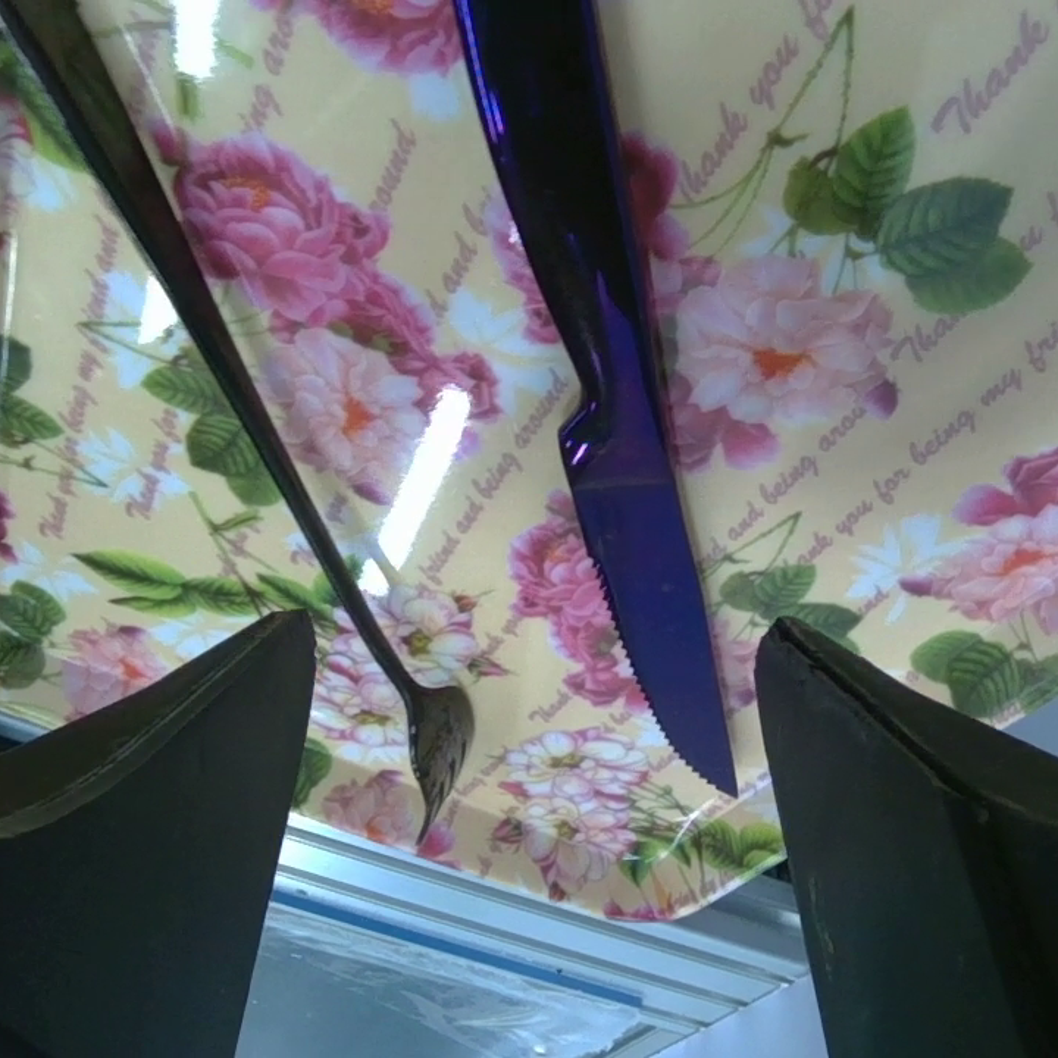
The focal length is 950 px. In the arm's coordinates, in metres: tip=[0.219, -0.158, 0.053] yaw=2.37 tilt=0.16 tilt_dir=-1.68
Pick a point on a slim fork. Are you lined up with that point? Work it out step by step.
Slim fork: pixel (250, 409)
Where the gripper would land: (548, 484)
Gap right in the image ≈ -0.051 m
Gap up in the image ≈ 0.017 m
Image right, in the arm's axes = (cos(yaw), sin(yaw)) = (cos(2.37), sin(2.37)) = (-0.717, 0.697)
Image up, in the arm's axes = (-sin(yaw), cos(yaw)) = (-0.697, -0.717)
Move = gap right × image right + gap up × image up = -0.051 × (-0.717, 0.697) + 0.017 × (-0.697, -0.717) = (0.025, -0.048) m
New position = tip + move = (0.219, -0.158) + (0.025, -0.048) = (0.244, -0.206) m
Length of the move = √(0.025² + (-0.048)²) = 0.054 m
Lined up (within 0.02 m)? 0.054 ≥ 0.02, so no
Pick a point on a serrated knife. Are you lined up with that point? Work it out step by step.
Serrated knife: pixel (597, 375)
Where the gripper would land: (548, 484)
Gap right in the image ≈ 0.008 m
Gap up in the image ≈ 0.027 m
Image right, in the arm's axes = (cos(yaw), sin(yaw)) = (cos(2.37), sin(2.37)) = (-0.717, 0.697)
Image up, in the arm's axes = (-sin(yaw), cos(yaw)) = (-0.697, -0.717)
Move = gap right × image right + gap up × image up = 0.008 × (-0.717, 0.697) + 0.027 × (-0.697, -0.717) = (-0.025, -0.014) m
New position = tip + move = (0.219, -0.158) + (-0.025, -0.014) = (0.194, -0.172) m
Length of the move = √((-0.025)² + (-0.014)²) = 0.029 m
Lined up (within 0.02 m)? 0.029 ≥ 0.02, so no
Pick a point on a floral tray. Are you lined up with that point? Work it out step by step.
Floral tray: pixel (1019, 440)
Where the gripper would land: (548, 484)
Gap right in the image ≈ 0.078 m
Gap up in the image ≈ 0.017 m
Image right, in the arm's axes = (cos(yaw), sin(yaw)) = (cos(2.37), sin(2.37)) = (-0.717, 0.697)
Image up, in the arm's axes = (-sin(yaw), cos(yaw)) = (-0.697, -0.717)
Move = gap right × image right + gap up × image up = 0.078 × (-0.717, 0.697) + 0.017 × (-0.697, -0.717) = (-0.068, 0.042) m
New position = tip + move = (0.219, -0.158) + (-0.068, 0.042) = (0.151, -0.116) m
Length of the move = √((-0.068)² + 0.042²) = 0.080 m
Lined up (within 0.02 m)? 0.080 ≥ 0.02, so no
